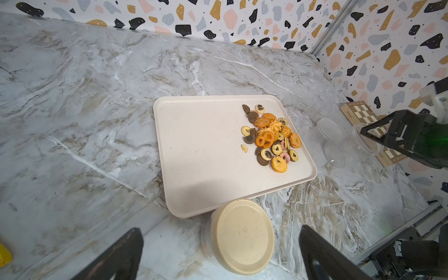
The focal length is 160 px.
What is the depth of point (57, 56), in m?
0.358
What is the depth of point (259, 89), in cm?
51.1
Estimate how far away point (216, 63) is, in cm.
51.0
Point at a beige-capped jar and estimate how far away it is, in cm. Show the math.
Position in the image: (242, 235)
Edges: (211, 244), (273, 231)
Size in pixels = sqrt((273 - 211)**2 + (244 - 231)**2) = 63 px
Real size ~ 8.3 cm
Distance from the camera = focal length * real size / size in pixels = 160 * 8.3 / 63 = 21.1 cm
